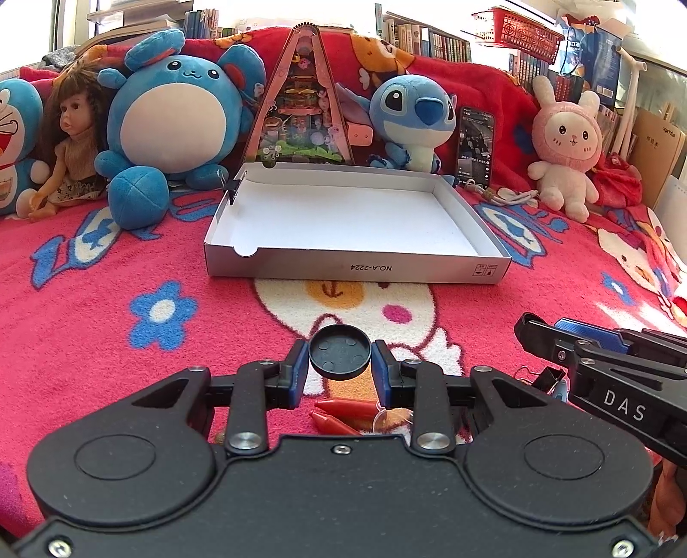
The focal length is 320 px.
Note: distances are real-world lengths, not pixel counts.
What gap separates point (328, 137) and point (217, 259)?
0.27 m

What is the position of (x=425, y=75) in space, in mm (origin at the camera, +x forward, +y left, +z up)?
(508, -159, 367)

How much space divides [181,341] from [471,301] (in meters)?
0.26

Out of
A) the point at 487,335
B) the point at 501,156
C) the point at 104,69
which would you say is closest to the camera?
the point at 487,335

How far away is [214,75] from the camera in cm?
35.9

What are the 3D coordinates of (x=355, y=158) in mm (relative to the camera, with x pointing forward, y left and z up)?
(488, -22, 179)

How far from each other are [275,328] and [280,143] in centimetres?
31.1

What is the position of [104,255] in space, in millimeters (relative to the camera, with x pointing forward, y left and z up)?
(278, 257, 17)

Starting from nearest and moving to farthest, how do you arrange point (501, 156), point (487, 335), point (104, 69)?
point (487, 335) < point (104, 69) < point (501, 156)

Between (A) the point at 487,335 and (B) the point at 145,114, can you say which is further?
(B) the point at 145,114

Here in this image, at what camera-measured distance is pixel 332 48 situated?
45.4 centimetres

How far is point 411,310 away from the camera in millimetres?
276

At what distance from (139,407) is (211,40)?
51.5 centimetres

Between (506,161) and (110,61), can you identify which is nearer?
(110,61)

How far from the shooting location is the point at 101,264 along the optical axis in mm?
267

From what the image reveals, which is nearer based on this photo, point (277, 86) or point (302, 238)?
point (302, 238)

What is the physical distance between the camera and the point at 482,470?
1.87 inches

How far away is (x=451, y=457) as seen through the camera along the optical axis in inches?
2.16

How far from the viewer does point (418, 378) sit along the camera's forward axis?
90 mm

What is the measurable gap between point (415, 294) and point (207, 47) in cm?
45.8

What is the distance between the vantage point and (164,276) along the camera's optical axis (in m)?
0.27

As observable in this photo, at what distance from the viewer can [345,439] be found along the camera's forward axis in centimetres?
6.2

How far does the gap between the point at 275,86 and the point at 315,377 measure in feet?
1.23
